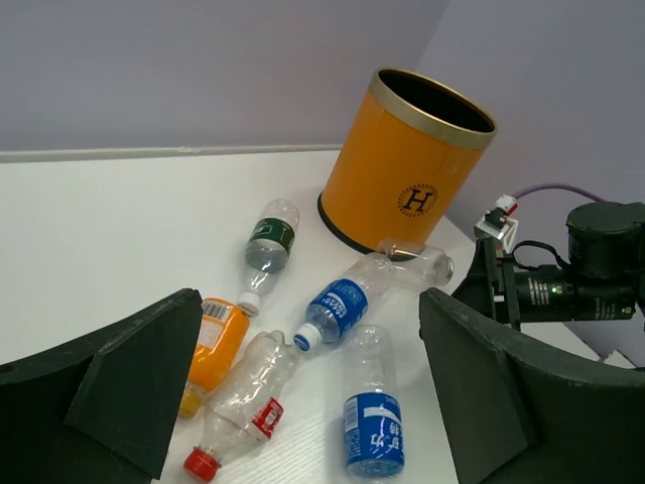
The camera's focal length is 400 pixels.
Considering only horizontal position, should the orange bottle at pixel (225, 323) be moved right or left to be centred in the frame?
Answer:
Right
So in this frame, is the blue-labelled bottle at pixel (344, 301) off to the right or the left of the gripper?
Answer:
Right
